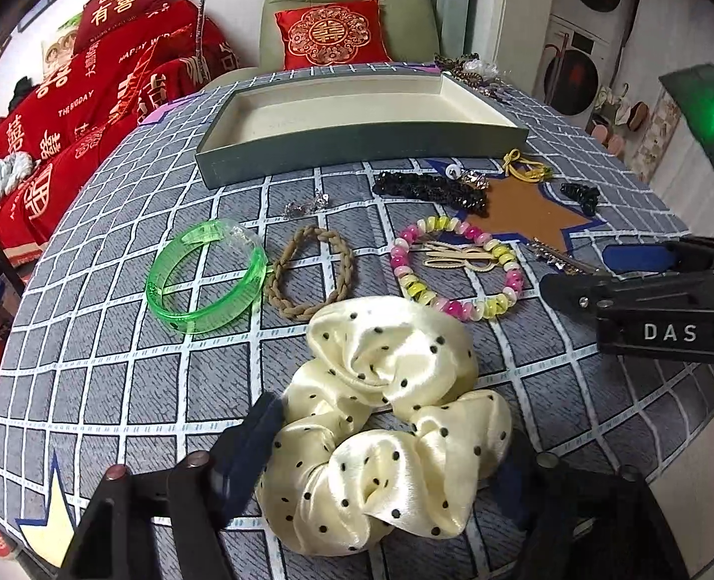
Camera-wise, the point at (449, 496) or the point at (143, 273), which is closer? The point at (449, 496), I think.
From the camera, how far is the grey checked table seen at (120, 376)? The camera is 12.9 cm from the grey checked table seen at (120, 376).
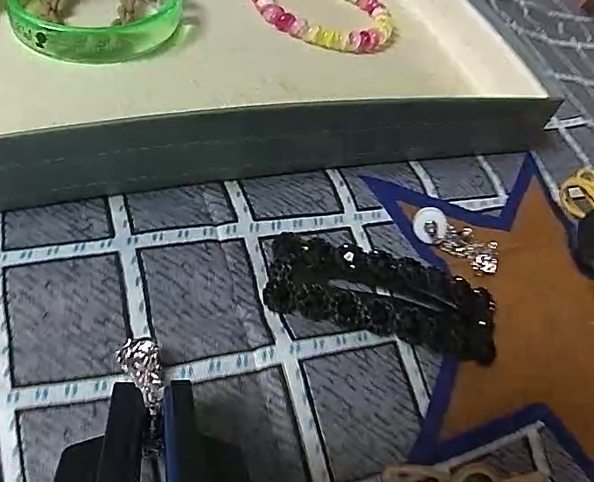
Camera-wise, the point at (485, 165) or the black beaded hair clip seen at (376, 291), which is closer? The black beaded hair clip seen at (376, 291), I think.
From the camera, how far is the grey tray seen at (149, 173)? The camera is 16.0 cm from the grey tray seen at (149, 173).
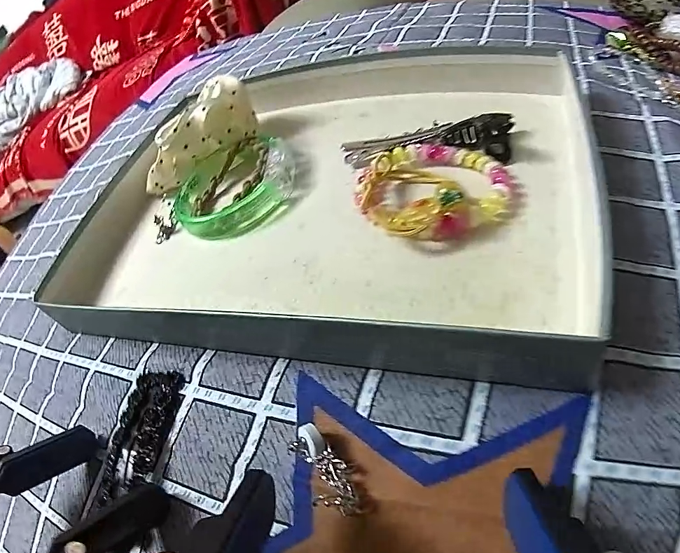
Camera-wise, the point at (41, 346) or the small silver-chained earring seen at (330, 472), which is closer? The small silver-chained earring seen at (330, 472), I think.
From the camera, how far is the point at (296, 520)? The camera is 12.8 cm from the point at (296, 520).
